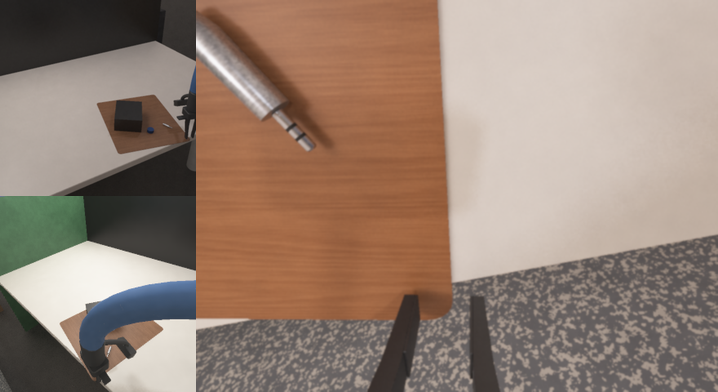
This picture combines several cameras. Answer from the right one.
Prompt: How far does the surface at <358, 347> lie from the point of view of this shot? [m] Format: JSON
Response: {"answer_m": 0.492}

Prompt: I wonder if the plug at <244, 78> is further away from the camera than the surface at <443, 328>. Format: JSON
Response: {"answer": false}

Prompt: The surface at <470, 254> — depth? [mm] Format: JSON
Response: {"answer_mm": 114}

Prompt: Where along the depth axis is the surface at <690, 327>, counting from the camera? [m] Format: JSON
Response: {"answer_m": 0.377}

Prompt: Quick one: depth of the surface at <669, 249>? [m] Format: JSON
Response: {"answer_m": 0.493}

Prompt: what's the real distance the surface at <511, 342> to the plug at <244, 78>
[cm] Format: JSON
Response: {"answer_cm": 44.7}

